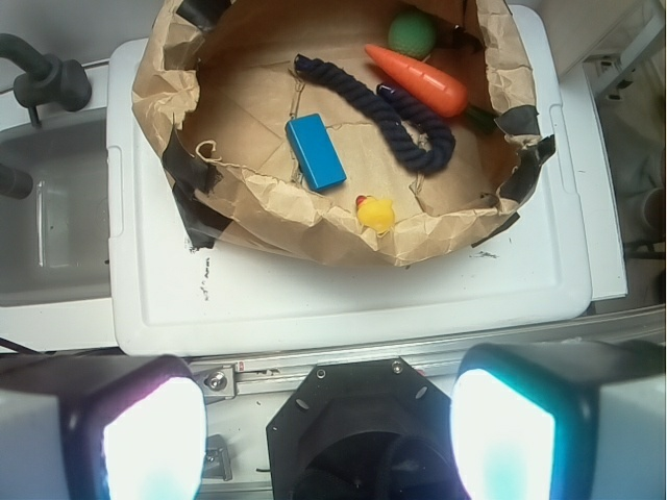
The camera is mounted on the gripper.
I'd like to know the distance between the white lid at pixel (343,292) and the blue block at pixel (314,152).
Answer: The Euclidean distance from the white lid at pixel (343,292) to the blue block at pixel (314,152) measures 4.8 inches.
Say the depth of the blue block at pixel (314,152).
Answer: In this image, the depth of the blue block at pixel (314,152) is roughly 11.4 inches.
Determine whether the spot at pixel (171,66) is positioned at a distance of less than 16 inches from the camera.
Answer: yes
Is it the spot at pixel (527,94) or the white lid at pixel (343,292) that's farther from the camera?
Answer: Checking the spot at pixel (527,94) against the white lid at pixel (343,292), the farther from the camera turns out to be the white lid at pixel (343,292).
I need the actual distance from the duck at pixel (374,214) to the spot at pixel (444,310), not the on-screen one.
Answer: Between the duck at pixel (374,214) and the spot at pixel (444,310), the distance is 4.1 inches.
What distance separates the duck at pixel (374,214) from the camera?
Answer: The range from the camera to the duck at pixel (374,214) is 10.9 inches.
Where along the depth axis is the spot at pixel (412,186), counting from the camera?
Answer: Along the camera's viewing axis, the spot at pixel (412,186) is 11.4 inches out.
